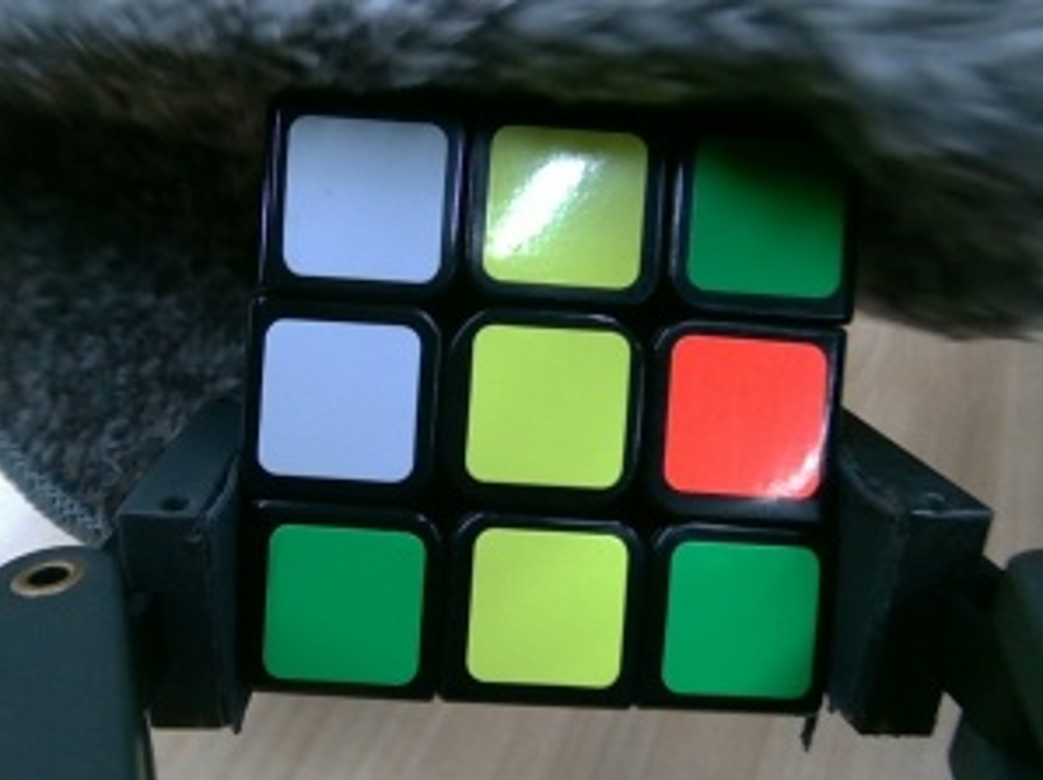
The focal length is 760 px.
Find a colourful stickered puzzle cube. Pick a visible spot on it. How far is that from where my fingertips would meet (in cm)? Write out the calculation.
Where the fingertips would meet: pixel (502, 463), depth ≈ 11.2 cm
Colourful stickered puzzle cube: pixel (554, 302), depth ≈ 8.1 cm
Forward = object depth - fingertip depth = 8.1 - 11.2 = -3.1 cm
Right of the fingertips ≈ 0.3 cm
Down from the fingertips ≈ -1.9 cm
Distance = sqrt(forward^2 + right^2 + down^2) = sqrt((-3.1)^2 + 0.3^2 + (-1.9)^2) = 3.6 cm
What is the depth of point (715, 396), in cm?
8.1
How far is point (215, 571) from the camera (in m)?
0.075
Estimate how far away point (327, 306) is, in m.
0.083
